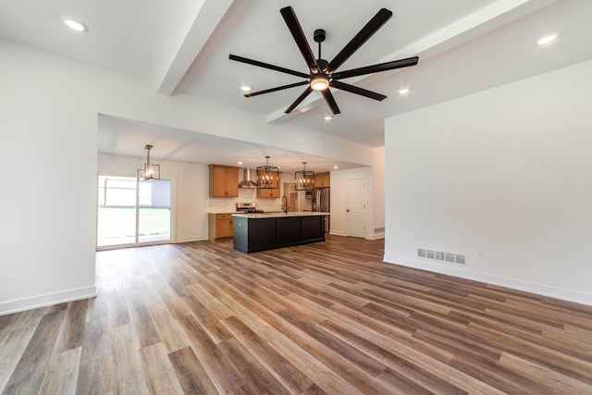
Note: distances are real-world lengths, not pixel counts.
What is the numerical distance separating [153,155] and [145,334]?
18.9 ft

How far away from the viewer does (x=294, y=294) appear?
10.6 ft

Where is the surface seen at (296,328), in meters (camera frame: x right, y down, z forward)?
(0.00, 1.35, 2.38)

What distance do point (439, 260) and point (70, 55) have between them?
21.2ft

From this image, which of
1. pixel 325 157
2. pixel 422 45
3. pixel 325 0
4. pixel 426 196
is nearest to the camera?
pixel 325 0

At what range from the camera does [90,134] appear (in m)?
3.17

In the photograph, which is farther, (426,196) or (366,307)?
(426,196)

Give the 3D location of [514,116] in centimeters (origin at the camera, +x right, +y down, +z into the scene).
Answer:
(335, -125, 355)

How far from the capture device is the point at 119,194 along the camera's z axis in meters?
6.91

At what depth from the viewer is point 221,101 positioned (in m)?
4.30

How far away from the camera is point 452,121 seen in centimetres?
416

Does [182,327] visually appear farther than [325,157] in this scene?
No

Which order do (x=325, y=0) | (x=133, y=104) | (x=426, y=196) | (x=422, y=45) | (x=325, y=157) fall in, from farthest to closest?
1. (x=325, y=157)
2. (x=426, y=196)
3. (x=133, y=104)
4. (x=422, y=45)
5. (x=325, y=0)

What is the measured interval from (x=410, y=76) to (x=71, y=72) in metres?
4.65

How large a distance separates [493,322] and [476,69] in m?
3.21

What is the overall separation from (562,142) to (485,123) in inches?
37.7

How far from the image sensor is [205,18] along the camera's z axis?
214 cm

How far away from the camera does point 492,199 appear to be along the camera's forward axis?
374cm

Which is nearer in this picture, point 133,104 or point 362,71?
point 362,71

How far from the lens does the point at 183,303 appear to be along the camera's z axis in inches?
115

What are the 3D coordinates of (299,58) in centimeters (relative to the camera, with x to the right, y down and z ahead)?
(4, -178, 296)

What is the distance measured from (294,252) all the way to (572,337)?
463cm

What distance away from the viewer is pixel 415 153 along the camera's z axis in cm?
464
